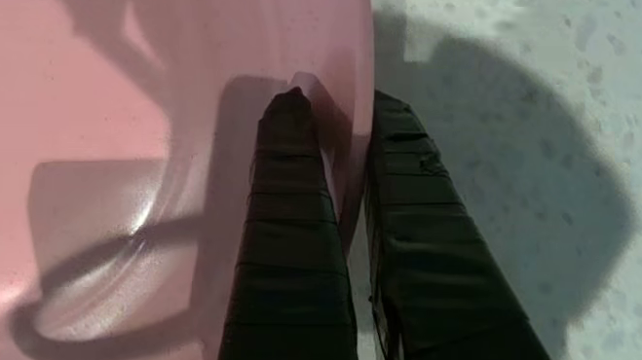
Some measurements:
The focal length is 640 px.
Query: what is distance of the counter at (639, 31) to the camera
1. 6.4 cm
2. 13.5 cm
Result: 2
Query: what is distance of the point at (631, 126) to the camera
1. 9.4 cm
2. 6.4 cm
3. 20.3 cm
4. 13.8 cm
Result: 4
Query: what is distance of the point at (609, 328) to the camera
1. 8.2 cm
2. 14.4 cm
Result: 2
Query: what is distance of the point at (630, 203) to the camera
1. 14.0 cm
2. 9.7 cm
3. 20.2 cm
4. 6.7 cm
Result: 1
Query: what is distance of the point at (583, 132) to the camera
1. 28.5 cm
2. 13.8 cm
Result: 2
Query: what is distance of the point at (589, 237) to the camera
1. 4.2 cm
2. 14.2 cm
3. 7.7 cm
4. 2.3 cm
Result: 2
